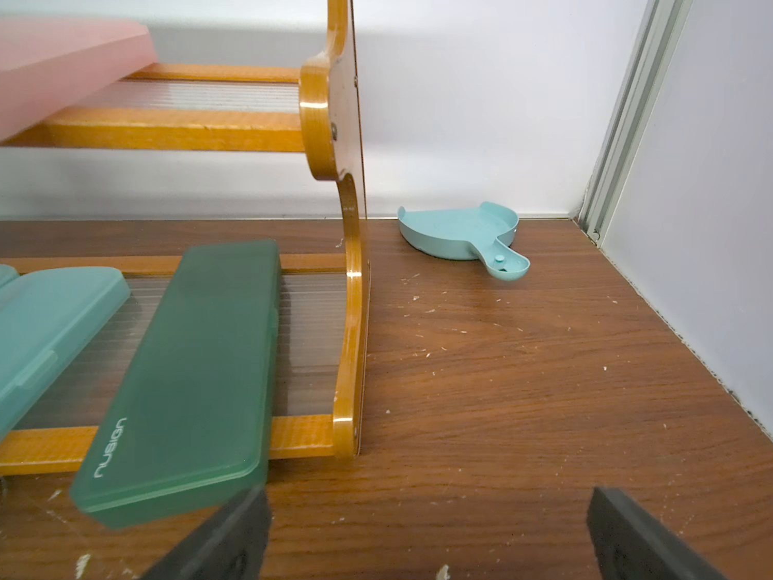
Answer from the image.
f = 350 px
Input: Is the strip of image to the left of the dark green case at (180, 442) narrower than the strip to its right?
A: yes
B: no
Output: A
Input: If the goal is to get the teal case at (29, 347) farther from the photo's vertical midline, should I tap its right or left side?
A: left
B: right
Output: B
